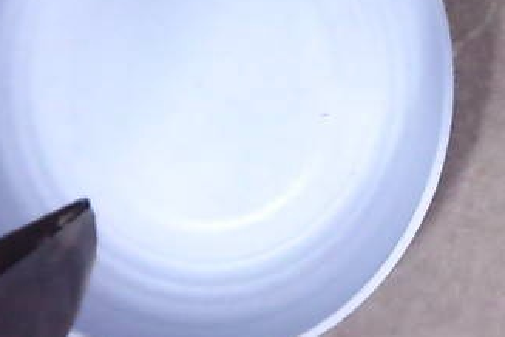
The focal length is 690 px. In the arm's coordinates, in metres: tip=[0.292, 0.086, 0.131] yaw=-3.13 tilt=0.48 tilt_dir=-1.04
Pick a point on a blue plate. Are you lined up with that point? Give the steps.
Blue plate: pixel (190, 81)
Going straight down, the gripper lands at: (423, 175)
Error right in the picture ≈ -0.094 m
Error up in the picture ≈ 0.033 m
Picture right, in the arm's axes = (cos(yaw), sin(yaw)) = (cos(-3.13), sin(-3.13)) = (-1.000, -0.012)
Picture up, in the arm's axes = (-sin(yaw), cos(yaw)) = (0.012, -1.000)
Move = error right × picture right + error up × picture up = -0.094 × (-1.000, -0.012) + 0.033 × (0.012, -1.000) = (0.094, -0.032) m
Goal = tip + move = (0.292, 0.086) + (0.094, -0.032) = (0.386, 0.054) m
Distance to move = √(0.094² + (-0.032)²) = 0.099 m
Lined up (within 0.02 m)? 0.099 ≥ 0.02, so no
